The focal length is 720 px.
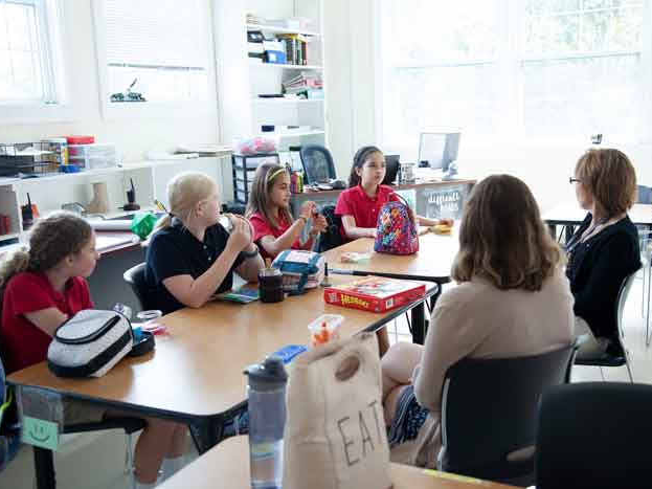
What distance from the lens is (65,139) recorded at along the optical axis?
4780 millimetres

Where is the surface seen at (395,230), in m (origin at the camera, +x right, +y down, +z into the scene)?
(0.34, -0.07, 3.57)

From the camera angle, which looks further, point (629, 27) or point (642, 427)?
point (629, 27)

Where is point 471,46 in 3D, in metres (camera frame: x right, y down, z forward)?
(1.45, -1.98, 7.22)

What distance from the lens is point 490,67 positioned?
715cm

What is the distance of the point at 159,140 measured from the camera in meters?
5.93

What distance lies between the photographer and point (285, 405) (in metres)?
1.29

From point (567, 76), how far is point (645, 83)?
2.35ft

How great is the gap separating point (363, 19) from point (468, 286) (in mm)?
6130

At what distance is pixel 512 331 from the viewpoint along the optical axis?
6.23ft

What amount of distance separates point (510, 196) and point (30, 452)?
8.01 ft

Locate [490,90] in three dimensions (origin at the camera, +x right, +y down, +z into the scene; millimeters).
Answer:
(1632, -1528, 7184)

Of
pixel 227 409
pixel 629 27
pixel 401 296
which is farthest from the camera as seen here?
pixel 629 27

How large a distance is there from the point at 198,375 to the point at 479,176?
5560 millimetres

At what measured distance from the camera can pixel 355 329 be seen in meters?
2.39

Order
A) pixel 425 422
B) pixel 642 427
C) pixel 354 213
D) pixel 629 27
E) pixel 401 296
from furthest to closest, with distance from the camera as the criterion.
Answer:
pixel 629 27, pixel 354 213, pixel 401 296, pixel 425 422, pixel 642 427

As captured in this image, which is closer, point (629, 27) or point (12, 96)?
point (12, 96)

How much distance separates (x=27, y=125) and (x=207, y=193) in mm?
2472

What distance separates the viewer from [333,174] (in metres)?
6.82

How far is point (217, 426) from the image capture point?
1755 mm

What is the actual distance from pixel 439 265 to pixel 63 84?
10.2 ft

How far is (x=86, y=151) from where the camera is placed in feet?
15.7
